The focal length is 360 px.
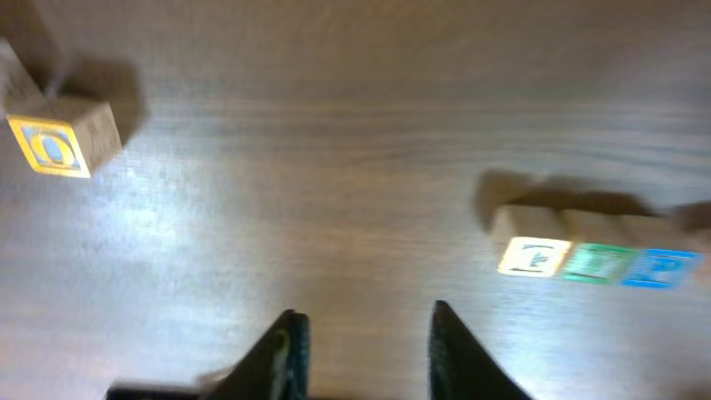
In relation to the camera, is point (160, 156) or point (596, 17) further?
point (160, 156)

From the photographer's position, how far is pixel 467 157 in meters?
0.21

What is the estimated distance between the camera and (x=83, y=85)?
192 millimetres

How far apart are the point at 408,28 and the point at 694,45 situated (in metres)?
0.14

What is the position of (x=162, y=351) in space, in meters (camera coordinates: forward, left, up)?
(0.348, 0.188, -0.146)

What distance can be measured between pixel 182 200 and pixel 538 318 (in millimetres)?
285

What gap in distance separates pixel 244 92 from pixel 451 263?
0.18 metres

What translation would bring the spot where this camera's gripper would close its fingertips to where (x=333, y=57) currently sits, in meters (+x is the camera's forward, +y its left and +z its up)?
(0.083, 0.010, 0.105)

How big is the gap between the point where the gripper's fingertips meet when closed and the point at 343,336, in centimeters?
23.9

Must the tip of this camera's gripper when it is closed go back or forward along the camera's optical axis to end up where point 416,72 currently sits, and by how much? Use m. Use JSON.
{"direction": "forward", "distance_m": 0.086}

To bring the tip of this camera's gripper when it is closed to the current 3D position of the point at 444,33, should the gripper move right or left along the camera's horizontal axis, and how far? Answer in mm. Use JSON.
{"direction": "right", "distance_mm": 43}

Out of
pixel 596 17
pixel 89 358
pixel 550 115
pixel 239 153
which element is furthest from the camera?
pixel 89 358

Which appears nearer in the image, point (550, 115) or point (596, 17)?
point (596, 17)

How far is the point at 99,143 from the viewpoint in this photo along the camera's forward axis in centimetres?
19.5

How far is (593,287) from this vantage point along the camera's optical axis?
0.27m

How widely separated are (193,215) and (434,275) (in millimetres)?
176

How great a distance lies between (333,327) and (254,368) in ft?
0.84

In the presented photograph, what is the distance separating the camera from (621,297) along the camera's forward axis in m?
0.27

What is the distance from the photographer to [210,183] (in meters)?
0.23

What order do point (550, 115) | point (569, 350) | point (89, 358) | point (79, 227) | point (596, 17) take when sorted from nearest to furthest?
point (596, 17), point (550, 115), point (79, 227), point (569, 350), point (89, 358)

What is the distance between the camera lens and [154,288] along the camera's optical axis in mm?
292

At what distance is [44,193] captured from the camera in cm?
23.8

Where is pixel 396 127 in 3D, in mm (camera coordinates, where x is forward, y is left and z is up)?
(199, -22, 41)

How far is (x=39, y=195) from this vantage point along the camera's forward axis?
239 mm

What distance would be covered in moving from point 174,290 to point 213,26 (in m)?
0.21

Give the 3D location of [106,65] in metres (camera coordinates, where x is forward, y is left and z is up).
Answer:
(0.185, 0.130, 0.071)

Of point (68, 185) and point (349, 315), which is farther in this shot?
point (349, 315)
